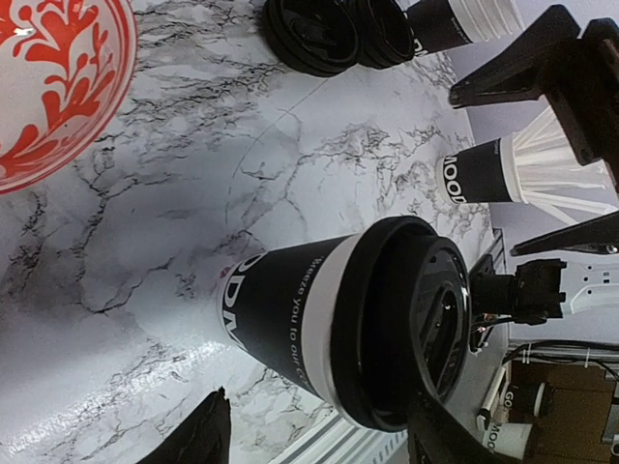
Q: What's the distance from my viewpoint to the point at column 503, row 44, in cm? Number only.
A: 47.1
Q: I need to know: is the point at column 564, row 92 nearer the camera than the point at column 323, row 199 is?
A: Yes.
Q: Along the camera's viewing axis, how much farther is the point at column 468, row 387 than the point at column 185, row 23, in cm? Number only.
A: 28.7
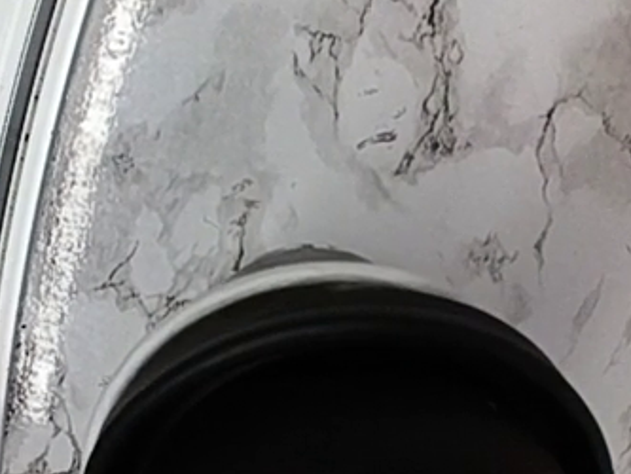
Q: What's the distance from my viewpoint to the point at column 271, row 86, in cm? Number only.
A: 19.8
